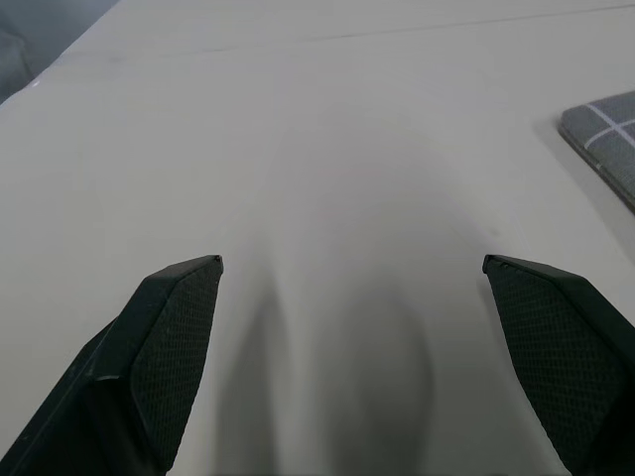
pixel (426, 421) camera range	9.7 centimeters.
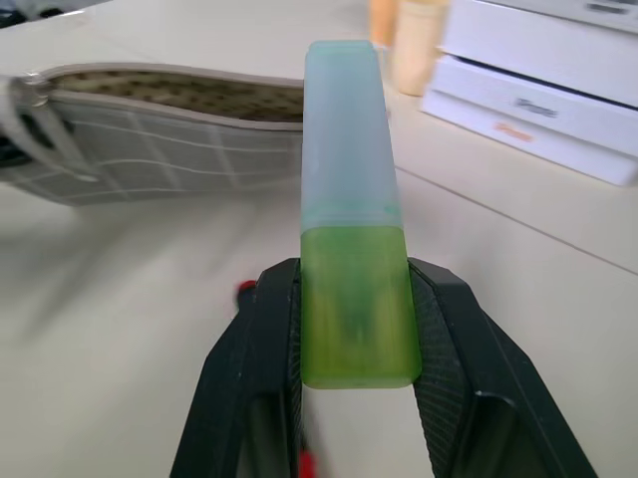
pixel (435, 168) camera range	31.4 centimeters.
